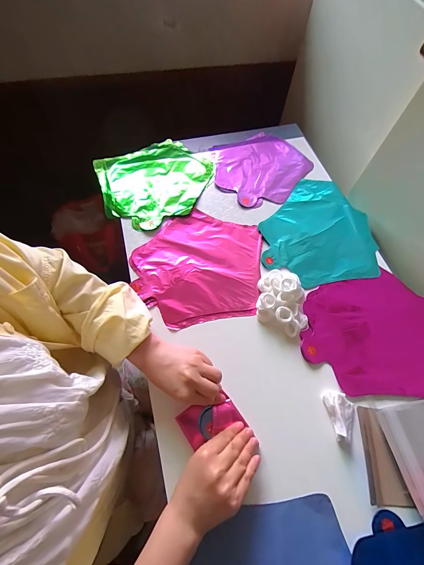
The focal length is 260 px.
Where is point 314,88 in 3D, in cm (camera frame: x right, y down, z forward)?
(38.0, -71.7, 96.2)

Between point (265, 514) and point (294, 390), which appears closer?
point (265, 514)

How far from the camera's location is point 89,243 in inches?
41.04

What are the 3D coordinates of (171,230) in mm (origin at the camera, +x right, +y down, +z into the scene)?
(-82, -105, 522)

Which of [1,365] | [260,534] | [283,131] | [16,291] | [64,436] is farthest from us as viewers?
[283,131]

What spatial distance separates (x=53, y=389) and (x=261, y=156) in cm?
62.6

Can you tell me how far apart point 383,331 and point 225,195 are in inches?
16.01

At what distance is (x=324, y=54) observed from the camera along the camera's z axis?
866 millimetres

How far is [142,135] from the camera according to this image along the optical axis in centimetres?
112.9

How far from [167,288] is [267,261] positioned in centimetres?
19.5

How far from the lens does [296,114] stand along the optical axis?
104.3 cm

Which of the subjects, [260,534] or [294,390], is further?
[294,390]

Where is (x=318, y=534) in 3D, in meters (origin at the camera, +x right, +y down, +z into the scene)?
(0.134, 0.316, 0.326)

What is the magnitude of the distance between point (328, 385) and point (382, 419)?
0.286 ft

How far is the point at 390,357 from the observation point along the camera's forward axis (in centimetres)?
42.6

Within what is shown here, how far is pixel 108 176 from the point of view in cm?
55.5

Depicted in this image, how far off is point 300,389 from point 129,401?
32.3cm

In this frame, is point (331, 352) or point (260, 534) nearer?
point (260, 534)

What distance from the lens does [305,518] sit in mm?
333

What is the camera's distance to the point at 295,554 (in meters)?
0.32

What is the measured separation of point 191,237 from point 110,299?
0.21 metres

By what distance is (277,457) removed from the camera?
1.207ft

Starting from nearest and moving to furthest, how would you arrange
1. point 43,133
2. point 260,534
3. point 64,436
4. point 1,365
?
point 1,365 < point 64,436 < point 260,534 < point 43,133
